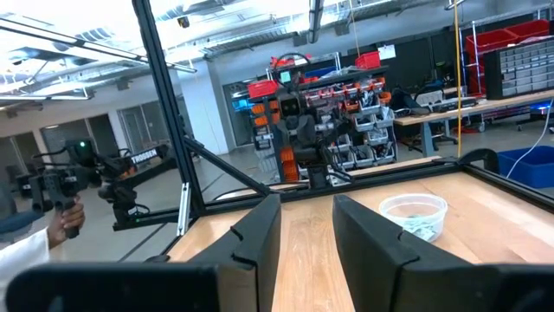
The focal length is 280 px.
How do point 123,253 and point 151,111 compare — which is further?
point 151,111

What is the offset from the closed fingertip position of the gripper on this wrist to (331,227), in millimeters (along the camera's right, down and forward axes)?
(101, 122, 468)

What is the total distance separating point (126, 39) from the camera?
4.262 m

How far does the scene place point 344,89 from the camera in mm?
2153

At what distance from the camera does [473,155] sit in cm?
70.2

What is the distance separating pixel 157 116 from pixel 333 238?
16.430 feet

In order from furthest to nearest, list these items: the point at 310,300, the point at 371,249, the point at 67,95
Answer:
the point at 67,95, the point at 310,300, the point at 371,249

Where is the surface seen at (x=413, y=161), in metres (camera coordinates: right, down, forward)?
(0.407, 0.008, 0.835)

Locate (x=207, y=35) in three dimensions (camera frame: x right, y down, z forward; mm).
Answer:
(-1157, -2053, 4640)

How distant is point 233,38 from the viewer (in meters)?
4.861

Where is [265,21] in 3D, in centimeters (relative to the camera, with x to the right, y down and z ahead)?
(-19.5, -229.4, 466.4)

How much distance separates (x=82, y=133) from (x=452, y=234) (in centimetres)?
577.0

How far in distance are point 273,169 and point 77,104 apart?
13.605 feet

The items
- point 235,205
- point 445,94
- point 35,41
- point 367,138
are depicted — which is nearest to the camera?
point 235,205

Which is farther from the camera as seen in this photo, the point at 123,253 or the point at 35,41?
the point at 35,41

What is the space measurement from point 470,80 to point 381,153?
214.2 cm

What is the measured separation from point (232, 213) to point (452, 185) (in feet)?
1.815

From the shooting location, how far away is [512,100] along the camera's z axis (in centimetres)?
204.6

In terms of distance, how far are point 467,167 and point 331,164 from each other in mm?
333

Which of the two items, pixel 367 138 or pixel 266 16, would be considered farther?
pixel 266 16

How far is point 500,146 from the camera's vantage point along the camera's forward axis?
2.933 metres

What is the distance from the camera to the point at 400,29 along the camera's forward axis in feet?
14.495

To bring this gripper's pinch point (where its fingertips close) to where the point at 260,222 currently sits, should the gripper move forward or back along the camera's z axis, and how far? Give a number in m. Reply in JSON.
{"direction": "back", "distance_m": 0.030}

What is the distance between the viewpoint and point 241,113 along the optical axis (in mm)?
5195

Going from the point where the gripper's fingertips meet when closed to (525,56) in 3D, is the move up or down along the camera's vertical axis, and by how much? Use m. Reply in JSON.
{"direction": "up", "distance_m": 0.759}

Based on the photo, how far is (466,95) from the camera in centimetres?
242.9

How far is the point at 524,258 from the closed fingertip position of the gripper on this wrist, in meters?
0.429
